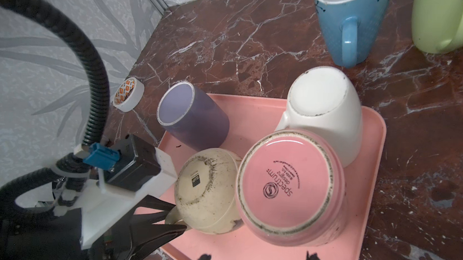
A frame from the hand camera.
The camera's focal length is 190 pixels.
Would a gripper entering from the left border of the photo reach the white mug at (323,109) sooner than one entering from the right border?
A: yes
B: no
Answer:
B
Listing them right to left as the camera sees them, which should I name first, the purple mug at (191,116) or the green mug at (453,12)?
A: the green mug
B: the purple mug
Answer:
A
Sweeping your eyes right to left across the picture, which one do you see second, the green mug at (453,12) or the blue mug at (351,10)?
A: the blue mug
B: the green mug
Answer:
A
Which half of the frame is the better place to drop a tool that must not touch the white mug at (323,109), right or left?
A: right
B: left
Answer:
B
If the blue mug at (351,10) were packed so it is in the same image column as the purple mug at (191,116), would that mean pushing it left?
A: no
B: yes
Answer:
B
